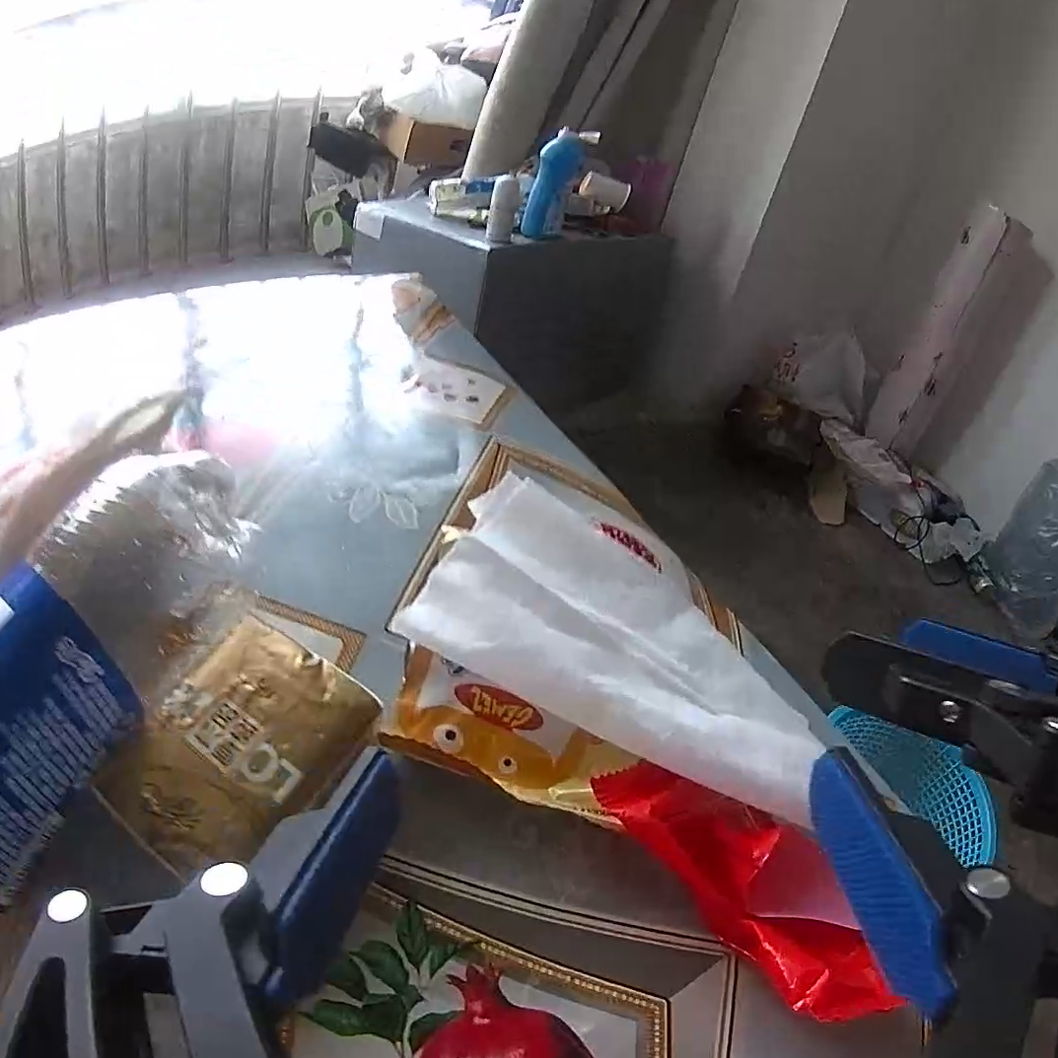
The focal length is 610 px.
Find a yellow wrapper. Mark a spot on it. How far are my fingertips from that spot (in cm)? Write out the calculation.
Where the fingertips would meet: pixel (597, 763), depth ≈ 13.1 cm
Yellow wrapper: pixel (452, 720), depth ≈ 16.5 cm
Ahead = object depth - fingertip depth = 16.5 - 13.1 = 3.4 cm
Right of the fingertips ≈ -4.1 cm
Down from the fingertips ≈ -0.2 cm
Distance = √(ahead² + right² + down²) = √(3.4² + (-4.1)² + (-0.2)²) = 5.3 cm
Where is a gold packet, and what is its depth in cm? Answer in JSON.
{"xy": [265, 724], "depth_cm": 13.2}
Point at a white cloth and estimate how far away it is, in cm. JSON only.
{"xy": [534, 599], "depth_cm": 18.0}
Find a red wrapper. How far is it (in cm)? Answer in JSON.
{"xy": [715, 840], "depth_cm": 14.8}
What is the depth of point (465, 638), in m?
0.167
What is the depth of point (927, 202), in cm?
117.0
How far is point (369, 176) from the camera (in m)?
1.256
